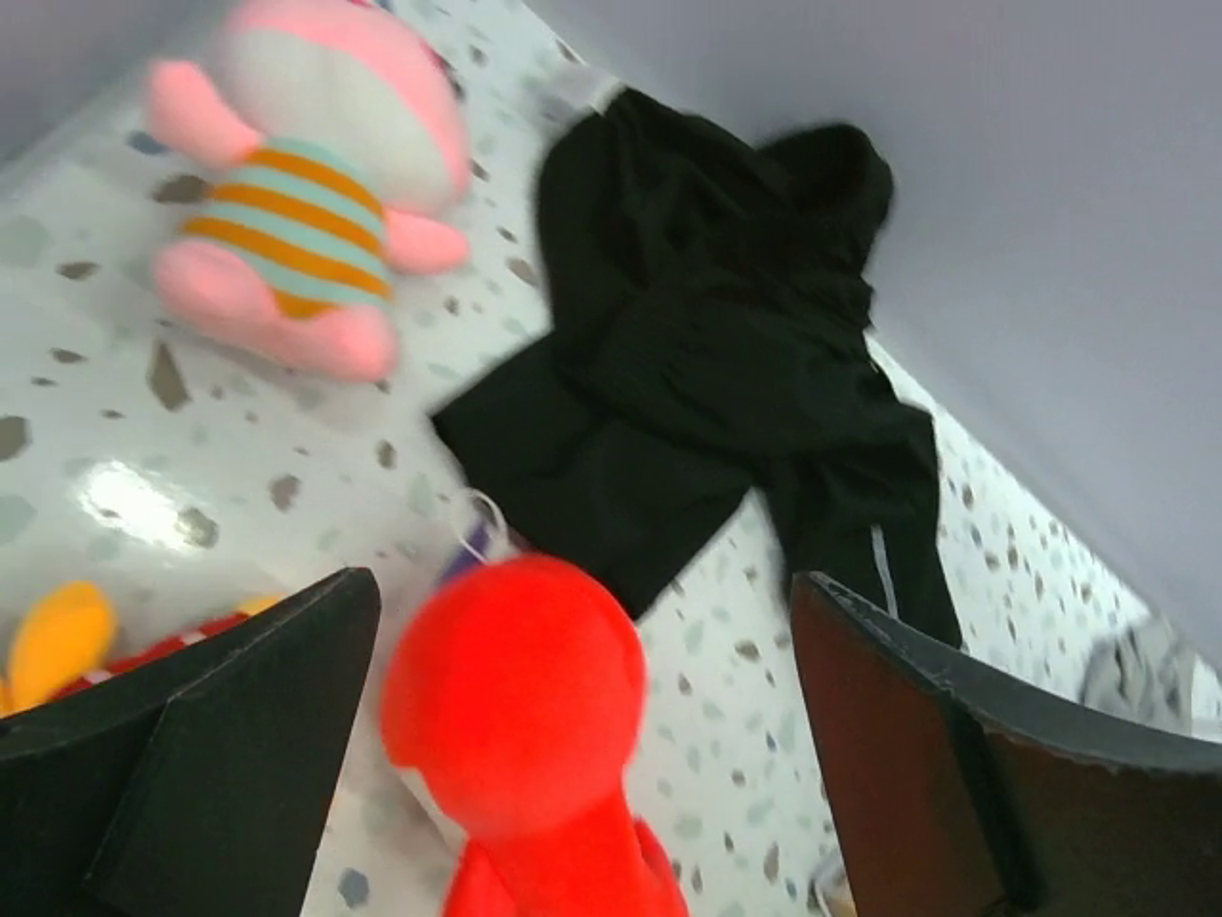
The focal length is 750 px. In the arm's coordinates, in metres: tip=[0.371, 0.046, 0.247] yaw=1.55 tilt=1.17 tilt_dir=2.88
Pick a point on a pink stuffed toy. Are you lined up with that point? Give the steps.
Pink stuffed toy: at (329, 123)
Where the gripper would land, going straight down: (350, 633)
Offset right in the image ≈ -0.044 m
Offset up in the image ≈ 0.200 m
Image right, in the arm's axes = (cos(yaw), sin(yaw)) = (cos(1.55), sin(1.55)) = (0.021, 1.000)
Image up, in the arm's axes = (-sin(yaw), cos(yaw)) = (-1.000, 0.021)
Move = offset right · image right + offset up · image up = -0.044 · (0.021, 1.000) + 0.200 · (-1.000, 0.021) = (-0.201, -0.040) m
New position = tip + move = (0.371, 0.046) + (-0.201, -0.040) = (0.170, 0.006) m
Length of the move = √((-0.201)² + (-0.040)²) = 0.205 m
Lined up (within 0.02 m)? 0.205 ≥ 0.02, so no
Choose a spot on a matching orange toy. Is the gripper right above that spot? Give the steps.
Matching orange toy: at (516, 686)
Where the gripper would land, going straight down: (350, 633)
Offset right in the image ≈ 0.043 m
Offset up in the image ≈ -0.022 m
Image right, in the arm's axes = (cos(yaw), sin(yaw)) = (cos(1.55), sin(1.55)) = (0.021, 1.000)
Image up, in the arm's axes = (-sin(yaw), cos(yaw)) = (-1.000, 0.021)
Move = offset right · image right + offset up · image up = 0.043 · (0.021, 1.000) + (-0.022) · (-1.000, 0.021) = (0.023, 0.043) m
New position = tip + move = (0.371, 0.046) + (0.023, 0.043) = (0.394, 0.089) m
Length of the move = √(0.023² + 0.043²) = 0.049 m
Lined up (within 0.02 m)? 0.049 ≥ 0.02, so no
